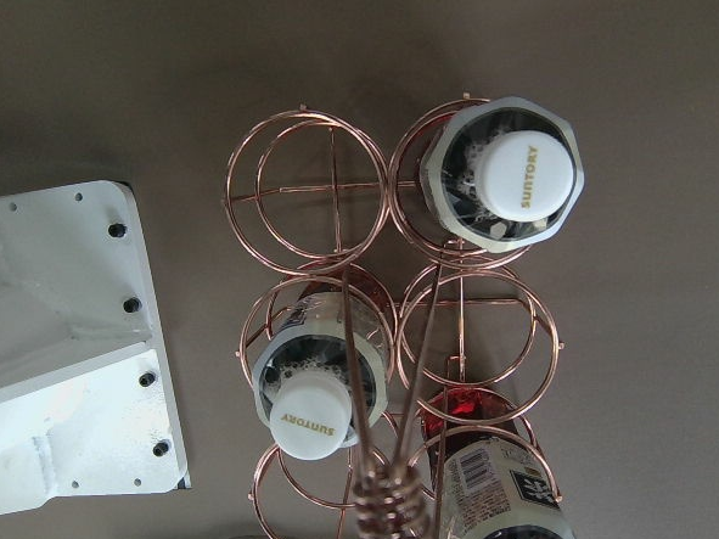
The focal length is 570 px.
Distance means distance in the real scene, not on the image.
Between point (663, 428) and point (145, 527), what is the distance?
42.8 centimetres

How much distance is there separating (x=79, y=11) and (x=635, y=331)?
1.547 feet

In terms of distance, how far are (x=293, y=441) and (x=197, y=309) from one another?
0.846 feet

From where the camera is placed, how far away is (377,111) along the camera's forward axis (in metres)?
0.403

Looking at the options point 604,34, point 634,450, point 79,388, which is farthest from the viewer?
point 79,388

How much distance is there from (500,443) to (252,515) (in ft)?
0.786

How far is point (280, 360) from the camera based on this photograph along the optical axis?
24.3 cm

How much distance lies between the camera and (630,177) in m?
0.382

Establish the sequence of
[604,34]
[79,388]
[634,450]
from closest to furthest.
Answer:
1. [604,34]
2. [634,450]
3. [79,388]

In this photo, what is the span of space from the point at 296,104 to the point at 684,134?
26.5 centimetres

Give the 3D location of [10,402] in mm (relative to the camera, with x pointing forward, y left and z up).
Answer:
(356, 219, -83)

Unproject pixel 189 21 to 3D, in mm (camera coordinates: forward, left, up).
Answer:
(416, 124, 181)

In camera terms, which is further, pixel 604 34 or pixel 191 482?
pixel 191 482

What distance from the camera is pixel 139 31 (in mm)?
424

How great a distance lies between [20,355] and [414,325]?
0.282 m

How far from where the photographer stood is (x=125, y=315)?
17.67 inches

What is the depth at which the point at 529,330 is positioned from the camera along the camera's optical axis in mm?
409

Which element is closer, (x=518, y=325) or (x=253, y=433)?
(x=518, y=325)

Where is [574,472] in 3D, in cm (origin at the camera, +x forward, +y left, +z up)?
(41.9, -16.1, -15.2)

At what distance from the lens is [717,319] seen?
0.386 m

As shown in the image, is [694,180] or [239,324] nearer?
[694,180]

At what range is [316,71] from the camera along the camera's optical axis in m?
0.406

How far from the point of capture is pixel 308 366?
0.232 metres
